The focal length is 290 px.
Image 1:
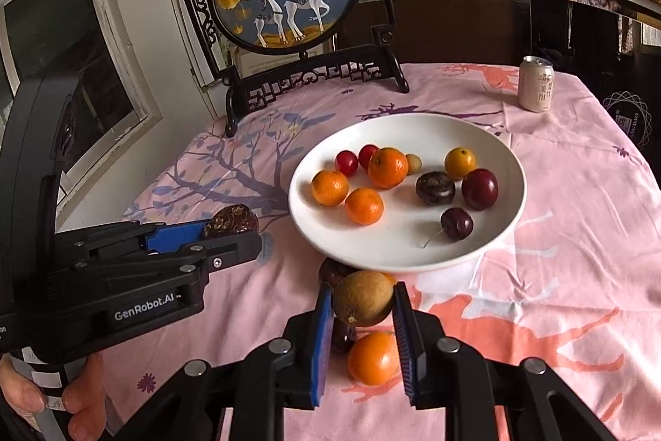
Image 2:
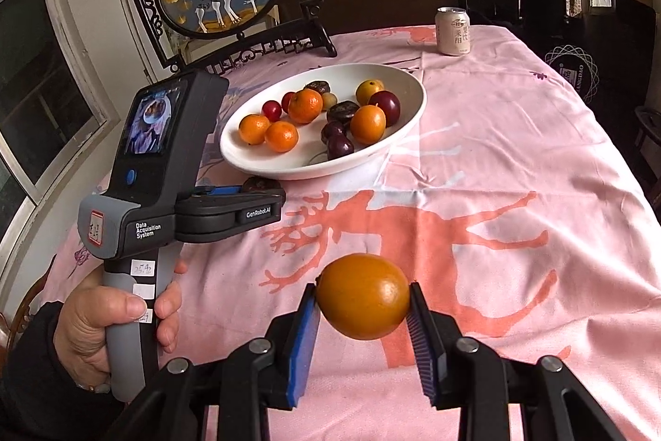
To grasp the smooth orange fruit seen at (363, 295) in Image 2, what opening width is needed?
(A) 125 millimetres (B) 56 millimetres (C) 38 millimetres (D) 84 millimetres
C
